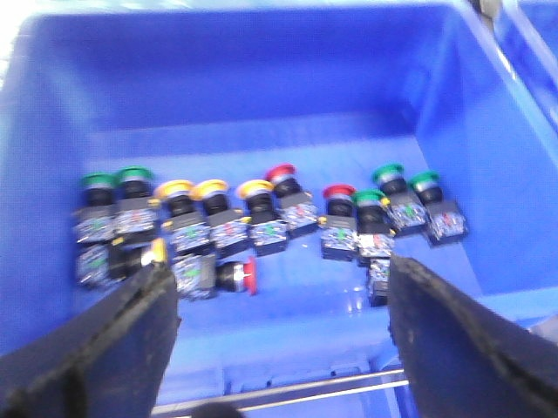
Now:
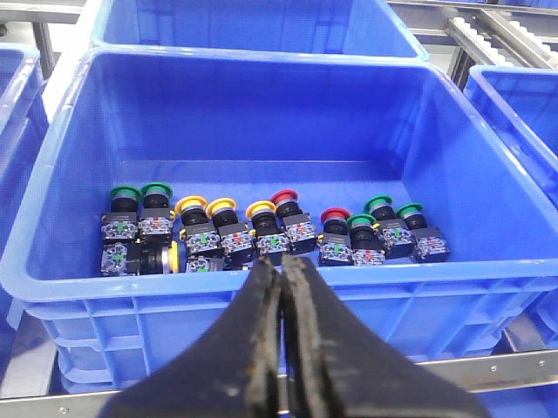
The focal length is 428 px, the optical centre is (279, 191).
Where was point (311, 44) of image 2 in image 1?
out of view
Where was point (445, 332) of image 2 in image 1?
hidden
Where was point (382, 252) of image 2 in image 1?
[392, 234]
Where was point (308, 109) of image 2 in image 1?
[304, 62]
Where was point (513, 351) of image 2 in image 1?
hidden
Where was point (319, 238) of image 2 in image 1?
[321, 221]
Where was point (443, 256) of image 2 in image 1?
[460, 237]
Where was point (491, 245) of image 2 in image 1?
[518, 232]
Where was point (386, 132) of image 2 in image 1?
[398, 81]
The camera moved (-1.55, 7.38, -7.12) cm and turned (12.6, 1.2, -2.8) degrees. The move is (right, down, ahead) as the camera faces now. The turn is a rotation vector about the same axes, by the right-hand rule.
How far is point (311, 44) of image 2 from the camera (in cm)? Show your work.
In image 1: out of view, so can't triangulate
Estimated depth ≈ 80.7 cm
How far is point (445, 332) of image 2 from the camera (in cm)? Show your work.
In image 1: hidden, so can't triangulate
Estimated depth ≈ 38.7 cm
